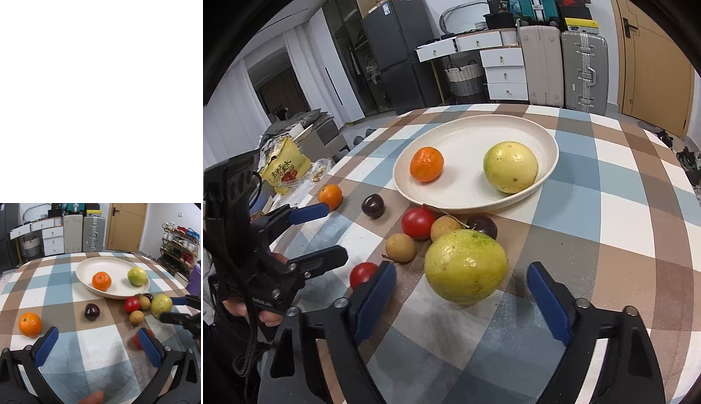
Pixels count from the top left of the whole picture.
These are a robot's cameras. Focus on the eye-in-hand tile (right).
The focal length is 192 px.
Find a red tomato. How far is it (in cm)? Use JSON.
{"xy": [418, 223], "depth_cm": 16.9}
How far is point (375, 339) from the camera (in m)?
0.127
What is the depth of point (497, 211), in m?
0.192
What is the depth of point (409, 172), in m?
0.246
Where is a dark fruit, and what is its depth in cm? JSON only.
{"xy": [483, 224], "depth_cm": 15.7}
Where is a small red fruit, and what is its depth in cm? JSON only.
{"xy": [363, 274], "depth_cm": 13.6}
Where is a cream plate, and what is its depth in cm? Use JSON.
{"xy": [467, 186], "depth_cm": 22.2}
